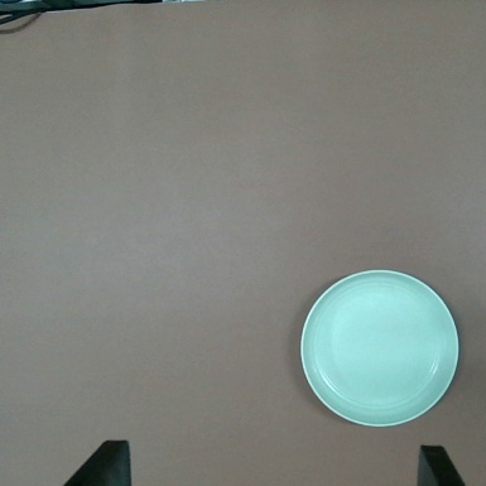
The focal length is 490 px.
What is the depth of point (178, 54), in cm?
64.3
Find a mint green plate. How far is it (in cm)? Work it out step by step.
Location: (380, 347)
Endpoints: (301, 348), (457, 348)
Span in the image = 457 − 301 = 156 px
Physical span ≈ 19.9 cm
Distance = focal length × physical span / span in the image = 490 × 19.9 / 156 = 62.5 cm
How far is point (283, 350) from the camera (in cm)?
64.7
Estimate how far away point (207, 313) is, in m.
0.647
